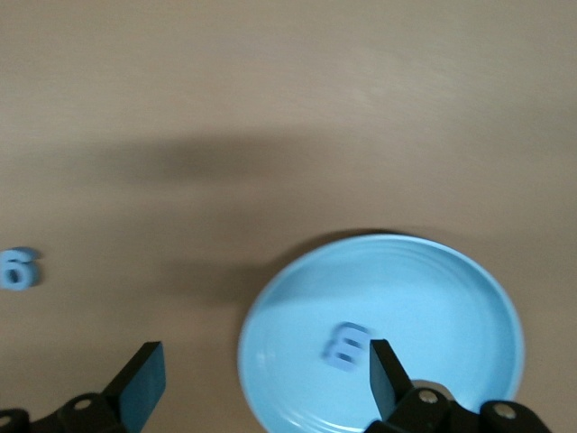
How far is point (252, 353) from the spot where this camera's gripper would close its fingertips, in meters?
0.099

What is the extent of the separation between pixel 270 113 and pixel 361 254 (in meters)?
0.115

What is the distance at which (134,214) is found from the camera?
0.820ft

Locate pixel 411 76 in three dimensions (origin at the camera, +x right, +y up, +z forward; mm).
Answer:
(77, 91, 221)

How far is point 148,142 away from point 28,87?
8.6 centimetres

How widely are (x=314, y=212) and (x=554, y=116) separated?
0.553ft

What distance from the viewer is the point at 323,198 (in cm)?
24.3

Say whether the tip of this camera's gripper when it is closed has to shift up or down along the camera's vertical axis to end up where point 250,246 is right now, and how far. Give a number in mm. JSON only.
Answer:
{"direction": "up", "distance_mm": 39}

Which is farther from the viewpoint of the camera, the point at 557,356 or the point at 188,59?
the point at 557,356

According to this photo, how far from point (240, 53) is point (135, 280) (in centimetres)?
17.9

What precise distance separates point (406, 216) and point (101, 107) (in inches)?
8.68

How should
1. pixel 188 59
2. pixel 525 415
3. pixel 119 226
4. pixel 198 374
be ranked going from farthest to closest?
pixel 198 374 > pixel 119 226 > pixel 188 59 > pixel 525 415

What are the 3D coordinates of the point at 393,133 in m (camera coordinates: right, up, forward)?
(0.068, 0.056, 0.231)

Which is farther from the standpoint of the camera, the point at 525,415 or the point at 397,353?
the point at 397,353

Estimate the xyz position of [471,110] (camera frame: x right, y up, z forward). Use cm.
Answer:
(11.8, 7.0, 22.5)

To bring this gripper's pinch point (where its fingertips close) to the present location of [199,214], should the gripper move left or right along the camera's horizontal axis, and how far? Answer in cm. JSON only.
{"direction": "left", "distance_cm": 5.4}

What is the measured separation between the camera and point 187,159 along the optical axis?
9.40 inches

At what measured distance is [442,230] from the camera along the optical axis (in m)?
0.246

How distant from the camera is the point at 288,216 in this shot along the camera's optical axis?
24.7 cm

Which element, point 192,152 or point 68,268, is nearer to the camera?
point 192,152

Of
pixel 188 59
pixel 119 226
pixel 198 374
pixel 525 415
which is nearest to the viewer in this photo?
pixel 525 415

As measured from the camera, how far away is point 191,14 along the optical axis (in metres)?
0.217

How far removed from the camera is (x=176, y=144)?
23.7cm

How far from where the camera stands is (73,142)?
0.783 ft

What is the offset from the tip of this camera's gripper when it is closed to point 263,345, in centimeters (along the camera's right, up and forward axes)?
(-0.9, -3.5, 9.5)

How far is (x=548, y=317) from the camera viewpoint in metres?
0.260

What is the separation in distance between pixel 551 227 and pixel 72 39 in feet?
1.135
